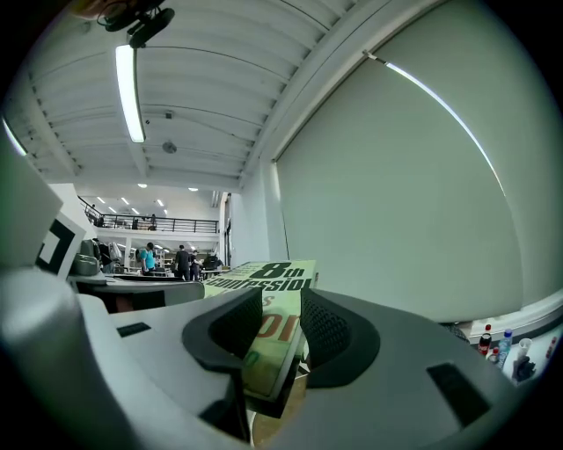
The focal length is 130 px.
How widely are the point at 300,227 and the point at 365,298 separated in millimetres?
855

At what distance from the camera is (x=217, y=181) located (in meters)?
2.45

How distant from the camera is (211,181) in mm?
2379

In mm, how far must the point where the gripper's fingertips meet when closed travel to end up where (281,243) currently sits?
1446

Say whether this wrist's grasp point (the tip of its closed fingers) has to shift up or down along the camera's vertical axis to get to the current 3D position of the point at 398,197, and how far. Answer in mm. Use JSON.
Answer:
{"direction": "up", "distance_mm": 189}

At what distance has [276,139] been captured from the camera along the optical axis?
1607 mm

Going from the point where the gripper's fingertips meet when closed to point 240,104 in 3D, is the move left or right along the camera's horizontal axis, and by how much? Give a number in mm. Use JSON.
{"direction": "left", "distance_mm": 488}

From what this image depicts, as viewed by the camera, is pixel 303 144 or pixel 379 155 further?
pixel 303 144

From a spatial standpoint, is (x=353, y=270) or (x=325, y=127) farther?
(x=325, y=127)

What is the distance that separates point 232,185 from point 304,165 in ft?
5.90

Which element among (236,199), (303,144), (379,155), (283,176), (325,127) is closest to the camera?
(379,155)

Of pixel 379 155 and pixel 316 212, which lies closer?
pixel 379 155

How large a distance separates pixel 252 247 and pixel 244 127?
5.701 feet

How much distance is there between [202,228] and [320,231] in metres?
4.94

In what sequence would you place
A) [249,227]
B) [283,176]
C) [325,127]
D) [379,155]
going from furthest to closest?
1. [249,227]
2. [283,176]
3. [325,127]
4. [379,155]

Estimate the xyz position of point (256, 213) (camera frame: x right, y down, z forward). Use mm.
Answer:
(-353, -131, 1867)

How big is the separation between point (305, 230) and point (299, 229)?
0.320 feet

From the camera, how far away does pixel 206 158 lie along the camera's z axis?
1986mm

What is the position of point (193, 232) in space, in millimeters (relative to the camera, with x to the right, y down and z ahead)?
(-3454, 400, 4660)

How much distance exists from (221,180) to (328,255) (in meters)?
2.43

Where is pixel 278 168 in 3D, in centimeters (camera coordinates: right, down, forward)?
(-4.1, -77.8, 183.6)

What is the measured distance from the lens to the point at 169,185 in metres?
1.98

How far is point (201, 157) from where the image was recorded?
1935 millimetres

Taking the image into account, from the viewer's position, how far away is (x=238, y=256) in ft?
8.84

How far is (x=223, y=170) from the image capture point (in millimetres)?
2366

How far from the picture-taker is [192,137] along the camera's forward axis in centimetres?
152.0

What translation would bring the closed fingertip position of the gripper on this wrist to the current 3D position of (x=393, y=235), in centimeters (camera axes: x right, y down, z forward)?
(62.3, 1.7, 49.5)
